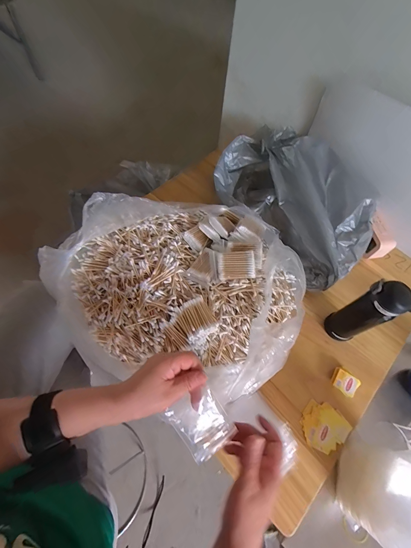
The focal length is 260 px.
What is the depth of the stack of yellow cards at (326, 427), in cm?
53.1
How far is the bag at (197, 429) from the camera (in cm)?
34.6
